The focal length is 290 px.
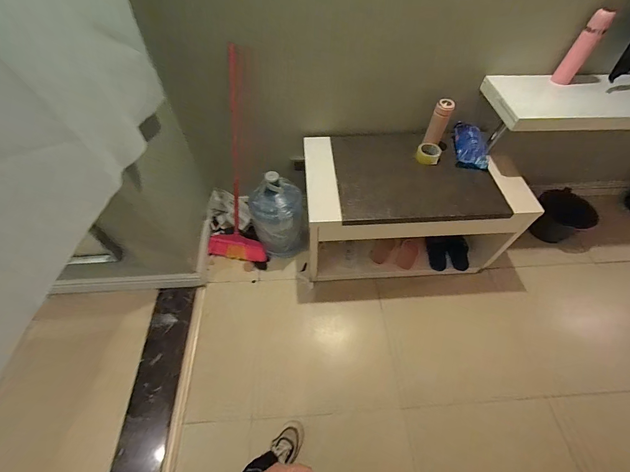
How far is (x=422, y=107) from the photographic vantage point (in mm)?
1478

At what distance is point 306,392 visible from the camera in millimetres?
1197

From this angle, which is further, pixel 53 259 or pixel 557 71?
pixel 557 71

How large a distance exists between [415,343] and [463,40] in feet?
4.205

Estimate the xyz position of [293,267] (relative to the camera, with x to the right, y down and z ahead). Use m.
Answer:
(-0.109, 0.159, 1.450)

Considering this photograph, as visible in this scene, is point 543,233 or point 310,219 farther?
point 543,233

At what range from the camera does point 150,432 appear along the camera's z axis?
1.045 meters

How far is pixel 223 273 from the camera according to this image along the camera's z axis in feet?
4.600

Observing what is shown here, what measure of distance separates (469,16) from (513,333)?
1.348 m

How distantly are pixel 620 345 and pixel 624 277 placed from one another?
0.317 m

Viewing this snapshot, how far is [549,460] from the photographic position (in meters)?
0.992

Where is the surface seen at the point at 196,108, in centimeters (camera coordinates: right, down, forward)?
(-52.6, -57.0, 128.9)

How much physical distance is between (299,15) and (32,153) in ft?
3.854

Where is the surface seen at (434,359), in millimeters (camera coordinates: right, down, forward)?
(499, 515, 1202)

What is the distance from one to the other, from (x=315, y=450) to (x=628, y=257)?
170.9 cm

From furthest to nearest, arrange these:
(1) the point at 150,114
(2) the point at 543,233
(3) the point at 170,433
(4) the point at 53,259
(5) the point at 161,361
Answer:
(2) the point at 543,233
(5) the point at 161,361
(3) the point at 170,433
(1) the point at 150,114
(4) the point at 53,259

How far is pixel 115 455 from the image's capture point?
3.296 feet

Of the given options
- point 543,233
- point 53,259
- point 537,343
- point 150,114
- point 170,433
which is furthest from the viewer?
point 543,233

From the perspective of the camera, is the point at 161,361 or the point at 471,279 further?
the point at 471,279

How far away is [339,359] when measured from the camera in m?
1.251

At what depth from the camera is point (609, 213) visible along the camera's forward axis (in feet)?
5.610

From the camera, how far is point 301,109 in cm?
143.5

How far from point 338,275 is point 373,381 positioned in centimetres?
48.3
